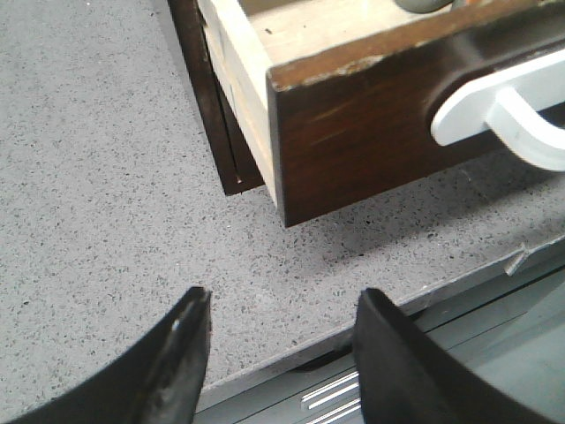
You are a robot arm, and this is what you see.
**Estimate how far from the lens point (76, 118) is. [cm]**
The camera is 38.3 cm from point (76, 118).

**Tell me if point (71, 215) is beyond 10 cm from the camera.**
yep

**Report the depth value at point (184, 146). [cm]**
Estimated at 35.9 cm.

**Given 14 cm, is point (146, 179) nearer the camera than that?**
nope

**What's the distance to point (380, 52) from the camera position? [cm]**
Roughly 11.7 cm from the viewpoint.

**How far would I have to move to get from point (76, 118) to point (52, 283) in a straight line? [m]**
My estimate is 0.155 m.

